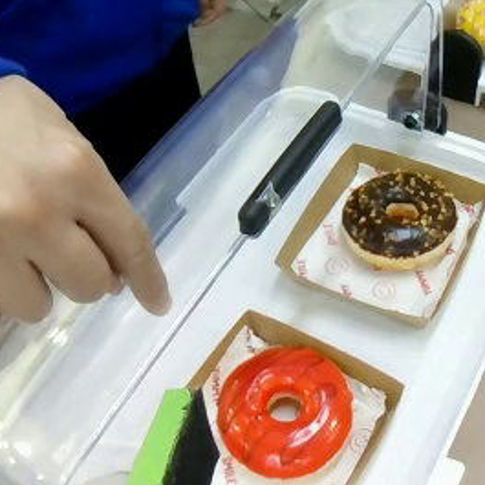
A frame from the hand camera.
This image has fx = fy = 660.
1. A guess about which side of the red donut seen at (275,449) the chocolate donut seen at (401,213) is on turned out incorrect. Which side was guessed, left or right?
left
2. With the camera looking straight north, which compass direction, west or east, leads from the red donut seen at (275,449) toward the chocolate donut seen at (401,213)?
east
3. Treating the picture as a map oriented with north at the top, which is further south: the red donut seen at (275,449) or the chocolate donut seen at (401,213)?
the red donut
